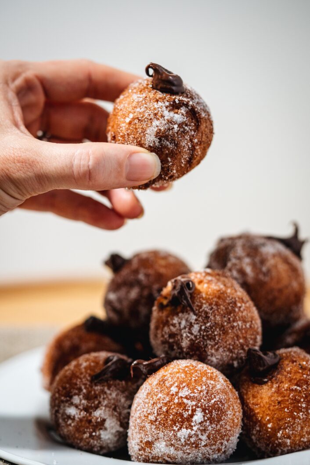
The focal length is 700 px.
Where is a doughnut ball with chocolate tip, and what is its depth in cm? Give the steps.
Pixel: (162, 122)
Edge pixels: (134, 82), (194, 167)
Apparent size = √((194 - 134)² + (167 - 82)²) = 104 px
Real size ≈ 4.6 cm
Depth = focal length · real size / apparent size = 700 · 4.6 / 104 = 31.0 cm
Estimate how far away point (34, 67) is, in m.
0.399
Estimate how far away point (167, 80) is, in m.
0.309
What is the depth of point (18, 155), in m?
0.310
